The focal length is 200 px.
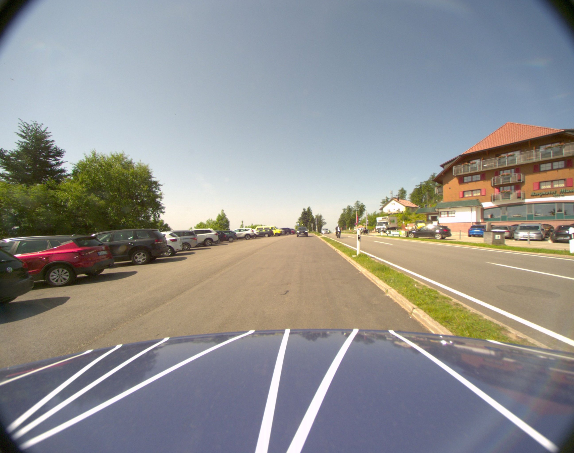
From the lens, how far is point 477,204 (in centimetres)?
3684

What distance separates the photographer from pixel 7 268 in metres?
4.13

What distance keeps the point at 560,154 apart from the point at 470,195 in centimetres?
1158

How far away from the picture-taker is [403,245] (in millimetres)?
15818

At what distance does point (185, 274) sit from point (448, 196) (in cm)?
5104

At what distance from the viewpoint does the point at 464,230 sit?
38.8 metres

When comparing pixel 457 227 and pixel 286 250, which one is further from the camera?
pixel 457 227

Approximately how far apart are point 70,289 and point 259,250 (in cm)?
905

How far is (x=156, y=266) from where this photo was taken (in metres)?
9.47

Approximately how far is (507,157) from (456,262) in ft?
136

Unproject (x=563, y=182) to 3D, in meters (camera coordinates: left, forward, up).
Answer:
(-41.89, 30.66, 7.05)

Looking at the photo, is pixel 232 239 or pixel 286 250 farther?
pixel 232 239

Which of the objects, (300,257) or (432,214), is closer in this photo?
(300,257)

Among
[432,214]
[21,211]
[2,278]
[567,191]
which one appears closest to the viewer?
[2,278]

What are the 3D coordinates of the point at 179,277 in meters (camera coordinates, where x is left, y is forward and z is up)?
(3.78, 7.03, -1.71)

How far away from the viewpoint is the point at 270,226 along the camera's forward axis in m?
37.2

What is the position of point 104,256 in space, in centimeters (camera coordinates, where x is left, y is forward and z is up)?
(641, 703, -96)

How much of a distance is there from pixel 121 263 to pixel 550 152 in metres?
53.4

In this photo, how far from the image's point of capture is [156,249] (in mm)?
9540

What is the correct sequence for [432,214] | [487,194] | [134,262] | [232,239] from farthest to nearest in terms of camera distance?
1. [432,214]
2. [487,194]
3. [232,239]
4. [134,262]

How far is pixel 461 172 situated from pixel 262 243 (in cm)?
4207

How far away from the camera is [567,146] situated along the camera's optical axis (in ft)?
99.4

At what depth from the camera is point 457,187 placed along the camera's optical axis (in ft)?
133
